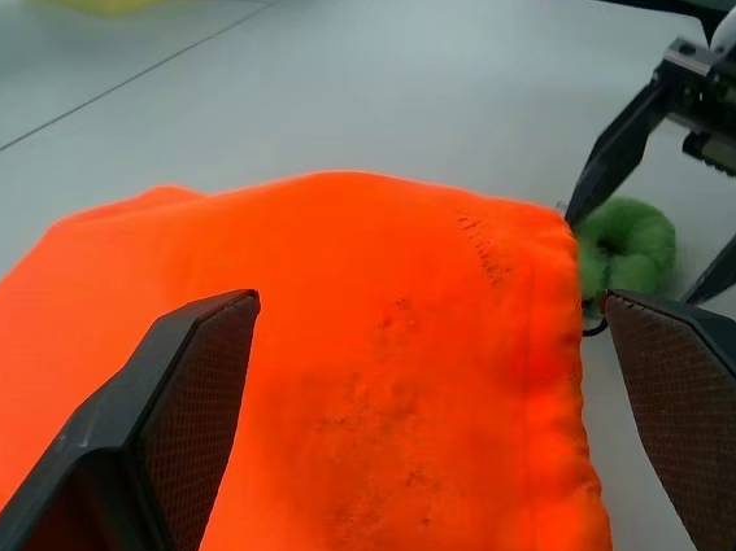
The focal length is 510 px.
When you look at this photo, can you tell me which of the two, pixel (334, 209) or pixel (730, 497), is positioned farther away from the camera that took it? pixel (334, 209)
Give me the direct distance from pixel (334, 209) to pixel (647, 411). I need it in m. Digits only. 0.093
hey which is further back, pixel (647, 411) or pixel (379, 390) pixel (379, 390)
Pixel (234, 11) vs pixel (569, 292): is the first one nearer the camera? No
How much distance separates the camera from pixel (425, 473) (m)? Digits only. 0.110
